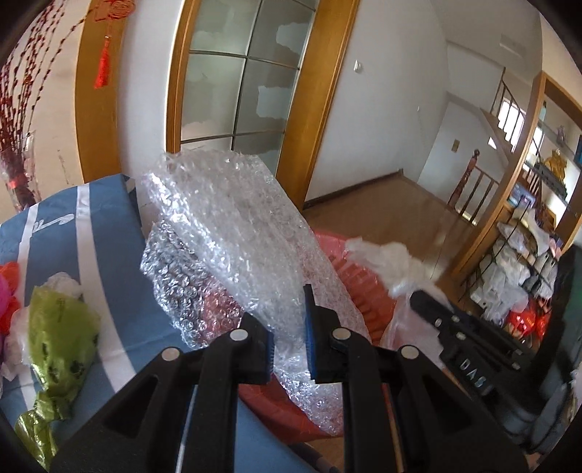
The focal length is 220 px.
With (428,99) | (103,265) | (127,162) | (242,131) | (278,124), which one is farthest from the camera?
(428,99)

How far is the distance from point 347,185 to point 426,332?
7.138ft

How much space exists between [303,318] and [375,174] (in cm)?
284.7

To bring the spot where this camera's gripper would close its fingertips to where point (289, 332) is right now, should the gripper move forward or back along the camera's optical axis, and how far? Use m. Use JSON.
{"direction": "back", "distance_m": 0.032}

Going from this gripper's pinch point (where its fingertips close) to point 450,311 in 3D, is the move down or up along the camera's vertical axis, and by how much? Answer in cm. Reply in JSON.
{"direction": "down", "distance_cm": 2.0}

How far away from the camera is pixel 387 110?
185.0 centimetres

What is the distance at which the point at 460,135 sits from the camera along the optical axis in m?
3.466

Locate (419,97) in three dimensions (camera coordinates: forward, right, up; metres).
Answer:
(2.247, 1.802, 1.947)

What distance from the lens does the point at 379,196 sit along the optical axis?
249.1 cm

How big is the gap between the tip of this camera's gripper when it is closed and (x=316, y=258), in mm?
34

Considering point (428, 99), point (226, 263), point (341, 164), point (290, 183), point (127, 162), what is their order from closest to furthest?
point (226, 263), point (127, 162), point (290, 183), point (341, 164), point (428, 99)

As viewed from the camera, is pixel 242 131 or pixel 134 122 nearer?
pixel 134 122

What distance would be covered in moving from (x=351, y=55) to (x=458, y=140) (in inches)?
167.05

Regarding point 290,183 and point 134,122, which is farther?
point 290,183

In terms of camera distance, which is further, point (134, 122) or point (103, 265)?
point (134, 122)

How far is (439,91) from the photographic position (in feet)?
8.953

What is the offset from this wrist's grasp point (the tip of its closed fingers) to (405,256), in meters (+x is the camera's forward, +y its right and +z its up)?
(0.053, 0.106, 0.018)

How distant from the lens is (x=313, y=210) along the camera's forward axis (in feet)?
6.146

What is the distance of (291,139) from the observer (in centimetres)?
152.1

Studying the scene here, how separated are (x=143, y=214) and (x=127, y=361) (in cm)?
88.3

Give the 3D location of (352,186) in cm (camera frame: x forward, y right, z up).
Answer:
(229.2, 67.4, 54.9)

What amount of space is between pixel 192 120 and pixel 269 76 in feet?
1.883

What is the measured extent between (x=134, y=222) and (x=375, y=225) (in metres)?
1.944

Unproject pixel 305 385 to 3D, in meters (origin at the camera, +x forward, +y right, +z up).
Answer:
(0.105, 0.009, -0.083)

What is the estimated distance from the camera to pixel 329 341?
3.00 inches

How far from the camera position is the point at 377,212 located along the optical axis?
2.148 m

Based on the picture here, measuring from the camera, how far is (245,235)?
0.110m
